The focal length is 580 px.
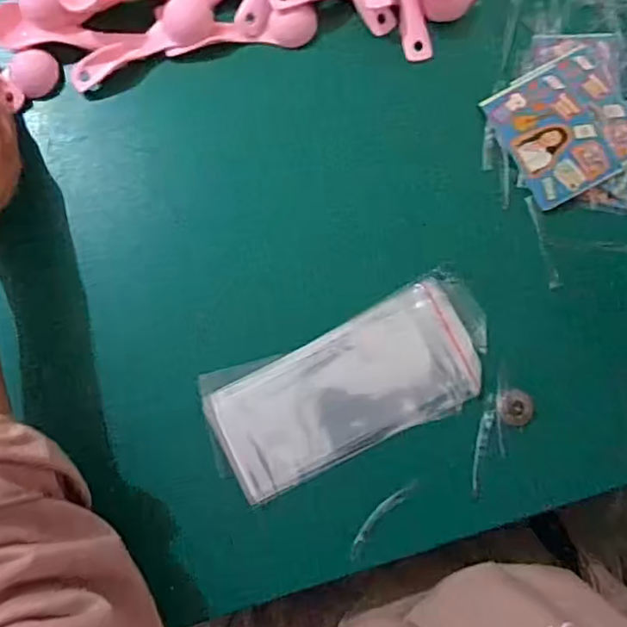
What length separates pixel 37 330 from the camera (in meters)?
0.431

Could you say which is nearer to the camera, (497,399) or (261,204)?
(497,399)

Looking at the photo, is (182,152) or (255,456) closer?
(255,456)

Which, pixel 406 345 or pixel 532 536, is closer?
pixel 406 345

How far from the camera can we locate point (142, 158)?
1.438 ft

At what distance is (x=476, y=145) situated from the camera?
1.392 feet

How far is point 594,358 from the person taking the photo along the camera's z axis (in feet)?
1.312

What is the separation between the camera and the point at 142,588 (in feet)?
1.142

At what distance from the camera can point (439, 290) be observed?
404mm

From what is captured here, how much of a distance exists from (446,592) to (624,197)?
0.300 metres

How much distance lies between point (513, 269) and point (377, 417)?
5.55 inches

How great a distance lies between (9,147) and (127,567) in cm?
29.0

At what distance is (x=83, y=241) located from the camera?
42.4cm

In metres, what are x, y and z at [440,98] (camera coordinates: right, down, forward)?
(0.094, -0.159, 0.432)

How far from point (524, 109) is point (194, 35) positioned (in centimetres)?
24.7

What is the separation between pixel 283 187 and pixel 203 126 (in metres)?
0.076

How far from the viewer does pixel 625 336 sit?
40.1 centimetres

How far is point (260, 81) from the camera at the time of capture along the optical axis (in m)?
0.444

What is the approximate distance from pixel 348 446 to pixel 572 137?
0.267 m

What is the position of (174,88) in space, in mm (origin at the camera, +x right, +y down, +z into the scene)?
(-105, -169, 438)

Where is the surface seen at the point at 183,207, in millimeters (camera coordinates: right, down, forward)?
(-99, -80, 444)
